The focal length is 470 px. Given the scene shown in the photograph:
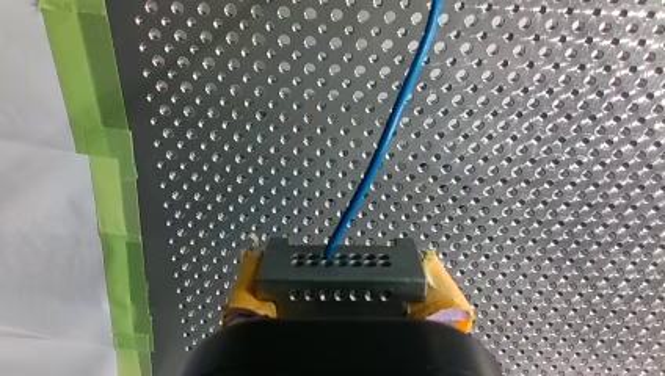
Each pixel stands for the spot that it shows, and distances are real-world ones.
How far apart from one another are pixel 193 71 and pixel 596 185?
1.166 feet

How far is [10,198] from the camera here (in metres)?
0.446

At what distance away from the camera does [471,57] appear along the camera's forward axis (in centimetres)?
36.7

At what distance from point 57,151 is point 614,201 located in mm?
495

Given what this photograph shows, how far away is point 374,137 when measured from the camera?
0.400 meters

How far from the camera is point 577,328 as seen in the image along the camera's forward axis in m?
0.493

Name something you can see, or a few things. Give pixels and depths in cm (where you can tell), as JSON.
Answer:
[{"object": "table", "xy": [549, 196], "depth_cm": 42.2}, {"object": "connector", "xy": [344, 270]}]

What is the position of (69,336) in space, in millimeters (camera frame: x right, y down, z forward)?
(-294, 150, 527)

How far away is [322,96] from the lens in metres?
0.385

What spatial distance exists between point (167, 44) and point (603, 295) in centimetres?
46.3

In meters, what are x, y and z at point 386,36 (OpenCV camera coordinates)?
(0.040, -0.126, 0.361)

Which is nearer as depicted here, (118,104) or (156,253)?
(118,104)

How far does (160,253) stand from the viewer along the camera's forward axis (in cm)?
46.4

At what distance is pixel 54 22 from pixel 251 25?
0.153m

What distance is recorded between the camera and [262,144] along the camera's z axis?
0.406m

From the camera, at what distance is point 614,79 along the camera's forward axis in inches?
14.61

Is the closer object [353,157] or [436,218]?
[353,157]

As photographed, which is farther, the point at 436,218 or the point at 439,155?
the point at 436,218
